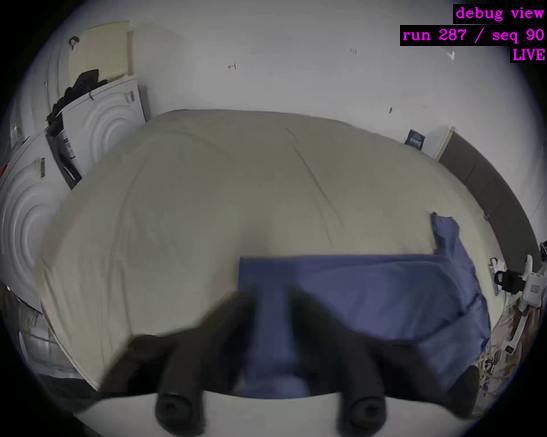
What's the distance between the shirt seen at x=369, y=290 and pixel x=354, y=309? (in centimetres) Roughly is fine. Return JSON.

{"value_cm": 4}

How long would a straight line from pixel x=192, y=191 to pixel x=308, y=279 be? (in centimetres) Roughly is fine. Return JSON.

{"value_cm": 25}

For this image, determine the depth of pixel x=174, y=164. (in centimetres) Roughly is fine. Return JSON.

{"value_cm": 34}

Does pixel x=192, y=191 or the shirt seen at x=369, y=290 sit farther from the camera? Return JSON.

{"value": "pixel x=192, y=191"}

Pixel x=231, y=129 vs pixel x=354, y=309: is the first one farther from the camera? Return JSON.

{"value": true}

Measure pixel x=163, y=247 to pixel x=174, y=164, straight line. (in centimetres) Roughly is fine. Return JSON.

{"value_cm": 24}

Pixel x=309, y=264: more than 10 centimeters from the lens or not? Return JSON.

{"value": true}

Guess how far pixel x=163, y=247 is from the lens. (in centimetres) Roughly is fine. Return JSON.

{"value_cm": 20}

